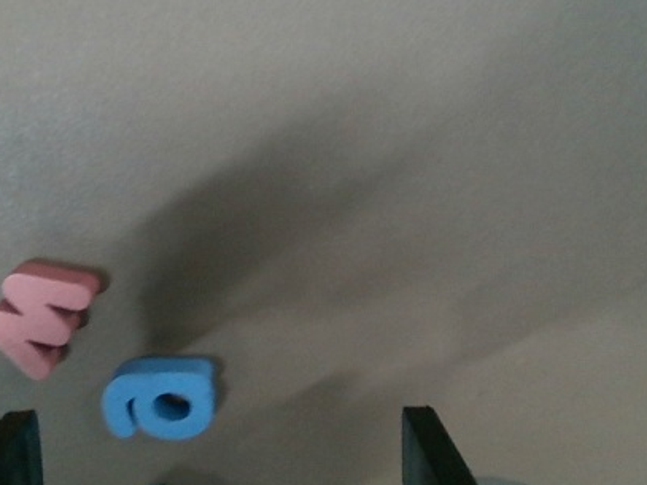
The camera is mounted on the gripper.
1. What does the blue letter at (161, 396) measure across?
Just about 3.3 centimetres.
